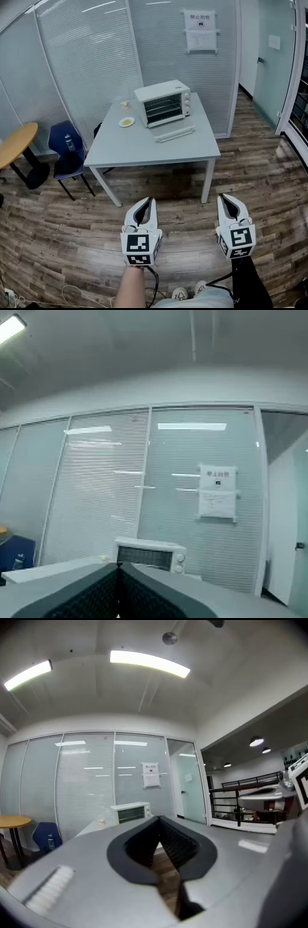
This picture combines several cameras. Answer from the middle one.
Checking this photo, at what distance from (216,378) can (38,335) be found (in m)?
2.710

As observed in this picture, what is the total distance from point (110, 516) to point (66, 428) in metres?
1.298

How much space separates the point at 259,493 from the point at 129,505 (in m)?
1.151

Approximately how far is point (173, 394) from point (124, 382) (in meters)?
0.666

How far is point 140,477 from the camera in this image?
1679 millimetres

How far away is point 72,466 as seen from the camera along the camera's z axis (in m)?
1.875

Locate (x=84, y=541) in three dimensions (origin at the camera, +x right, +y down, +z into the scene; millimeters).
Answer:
(-669, 768, 1548)

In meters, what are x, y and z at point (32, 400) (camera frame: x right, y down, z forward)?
(-2.012, -1.134, 2.505)

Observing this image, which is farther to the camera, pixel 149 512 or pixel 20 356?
pixel 20 356

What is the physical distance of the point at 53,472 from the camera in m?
1.901

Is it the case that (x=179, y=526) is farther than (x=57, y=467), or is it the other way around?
(x=57, y=467)

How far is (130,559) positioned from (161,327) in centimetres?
270.8

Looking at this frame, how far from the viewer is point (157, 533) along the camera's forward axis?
1.476 m

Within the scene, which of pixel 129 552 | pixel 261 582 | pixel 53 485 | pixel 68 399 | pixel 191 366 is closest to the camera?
pixel 129 552

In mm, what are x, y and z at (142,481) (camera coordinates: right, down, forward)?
(-109, 165, 1660)

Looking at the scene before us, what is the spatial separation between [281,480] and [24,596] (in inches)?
108.24

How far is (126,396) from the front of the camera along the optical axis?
6.725 feet

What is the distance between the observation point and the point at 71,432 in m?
2.057

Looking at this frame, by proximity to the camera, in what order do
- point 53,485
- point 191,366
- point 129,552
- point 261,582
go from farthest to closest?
1. point 191,366
2. point 53,485
3. point 261,582
4. point 129,552

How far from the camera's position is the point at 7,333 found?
1.290 metres

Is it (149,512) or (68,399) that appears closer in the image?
(149,512)

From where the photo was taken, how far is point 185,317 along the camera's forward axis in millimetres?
1996

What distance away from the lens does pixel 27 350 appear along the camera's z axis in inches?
91.49
